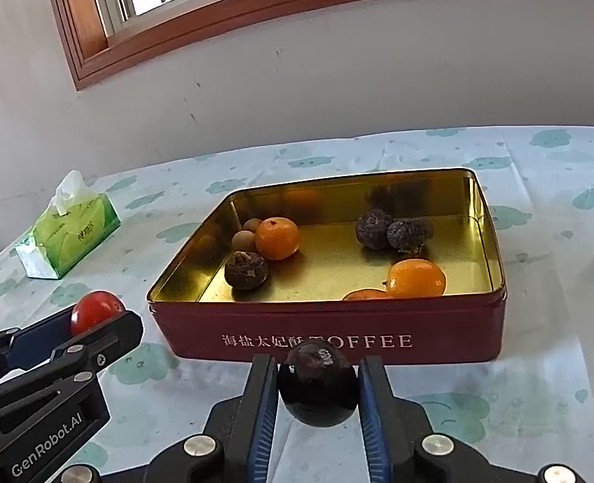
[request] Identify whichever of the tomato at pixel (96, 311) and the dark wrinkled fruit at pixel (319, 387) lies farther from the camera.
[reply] tomato
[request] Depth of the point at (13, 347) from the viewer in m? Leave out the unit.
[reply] 0.159
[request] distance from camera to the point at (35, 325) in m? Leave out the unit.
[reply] 0.173
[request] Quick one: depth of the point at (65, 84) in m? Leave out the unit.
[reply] 0.933
